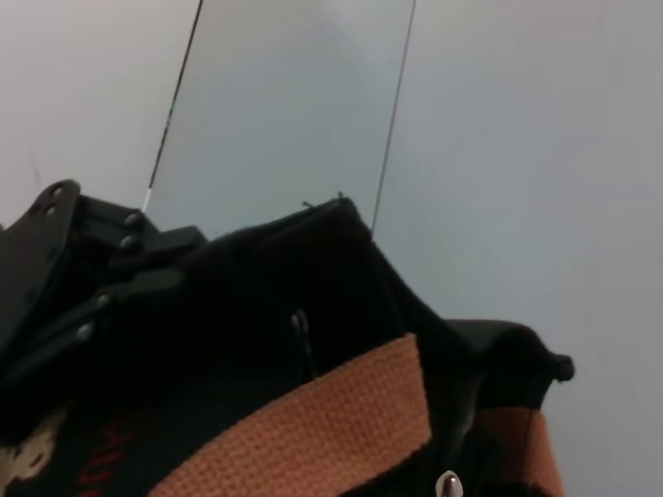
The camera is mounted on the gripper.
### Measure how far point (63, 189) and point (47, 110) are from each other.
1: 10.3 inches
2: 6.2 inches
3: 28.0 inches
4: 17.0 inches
3

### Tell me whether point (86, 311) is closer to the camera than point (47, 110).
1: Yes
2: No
1

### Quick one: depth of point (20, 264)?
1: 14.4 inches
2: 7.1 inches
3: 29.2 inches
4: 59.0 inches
2

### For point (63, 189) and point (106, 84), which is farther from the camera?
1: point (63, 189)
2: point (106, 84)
2

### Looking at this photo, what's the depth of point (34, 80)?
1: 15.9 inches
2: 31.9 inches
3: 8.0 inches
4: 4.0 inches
2

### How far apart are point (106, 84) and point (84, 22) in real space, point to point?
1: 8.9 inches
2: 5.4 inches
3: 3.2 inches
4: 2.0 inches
3

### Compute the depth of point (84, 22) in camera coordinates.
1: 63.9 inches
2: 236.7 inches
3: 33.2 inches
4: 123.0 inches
3

